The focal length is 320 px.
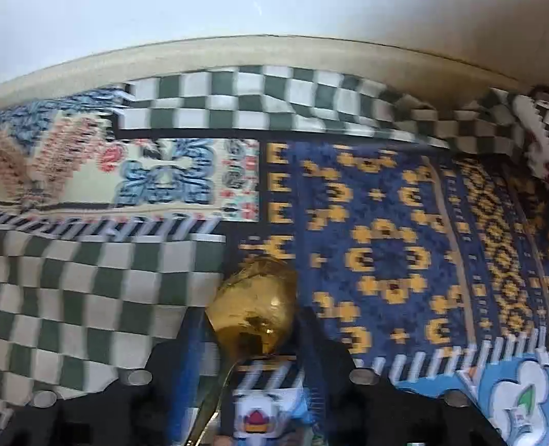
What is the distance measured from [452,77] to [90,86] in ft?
0.750

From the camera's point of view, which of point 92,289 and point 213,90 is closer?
point 92,289

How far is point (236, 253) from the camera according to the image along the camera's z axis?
0.449 feet

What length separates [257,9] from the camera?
0.146 m

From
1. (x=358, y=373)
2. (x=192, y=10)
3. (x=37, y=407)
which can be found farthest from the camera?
(x=192, y=10)

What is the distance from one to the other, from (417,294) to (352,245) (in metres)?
0.038

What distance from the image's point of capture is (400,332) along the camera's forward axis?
4.87 inches

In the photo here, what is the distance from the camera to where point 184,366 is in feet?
0.264

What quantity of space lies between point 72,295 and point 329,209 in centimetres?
12.4

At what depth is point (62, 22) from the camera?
0.127 m

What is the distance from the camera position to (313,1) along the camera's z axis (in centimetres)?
14.3

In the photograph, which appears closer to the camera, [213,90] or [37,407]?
[37,407]

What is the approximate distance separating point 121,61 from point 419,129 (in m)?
0.186

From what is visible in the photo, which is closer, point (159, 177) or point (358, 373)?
point (358, 373)

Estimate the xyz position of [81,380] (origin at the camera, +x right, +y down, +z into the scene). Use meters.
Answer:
(-0.079, 0.065, 0.102)

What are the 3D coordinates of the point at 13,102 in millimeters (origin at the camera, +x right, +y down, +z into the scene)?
(-168, -84, 145)

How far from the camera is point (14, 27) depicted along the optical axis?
11.6 centimetres

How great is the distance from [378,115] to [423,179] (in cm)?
4.7

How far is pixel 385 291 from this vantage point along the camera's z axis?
133mm

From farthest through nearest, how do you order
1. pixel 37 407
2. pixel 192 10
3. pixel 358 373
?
pixel 192 10
pixel 358 373
pixel 37 407

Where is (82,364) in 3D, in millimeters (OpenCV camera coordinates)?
(-79, 59, 105)

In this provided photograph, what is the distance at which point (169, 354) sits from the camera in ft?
0.279

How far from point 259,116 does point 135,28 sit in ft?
0.301
